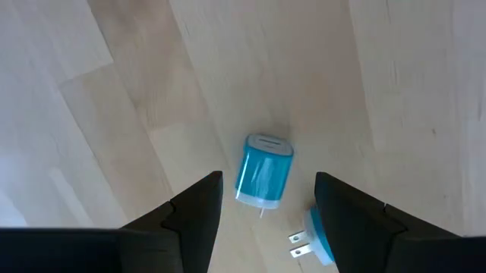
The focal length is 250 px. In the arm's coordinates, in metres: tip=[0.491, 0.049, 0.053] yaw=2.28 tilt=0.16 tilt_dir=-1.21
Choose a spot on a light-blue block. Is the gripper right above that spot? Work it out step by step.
Light-blue block: pixel (264, 171)
Where the gripper would land: (271, 156)
Offset right in the picture ~ -0.004 m
Offset up in the picture ~ -0.008 m
Picture right, in the arm's axes = (cos(yaw), sin(yaw)) = (cos(2.28), sin(2.28)) = (-0.651, 0.759)
Picture up, in the arm's axes = (-sin(yaw), cos(yaw)) = (-0.759, -0.651)
Move = offset right * picture right + offset up * picture up = -0.004 * (-0.651, 0.759) + (-0.008) * (-0.759, -0.651) = (0.009, 0.002) m
New position = tip + move = (0.491, 0.049) + (0.009, 0.002) = (0.500, 0.051) m
Distance to move = sqrt(0.009**2 + 0.002**2) = 0.009 m
Lined up (within 0.02 m)? 0.009 < 0.02, so yes
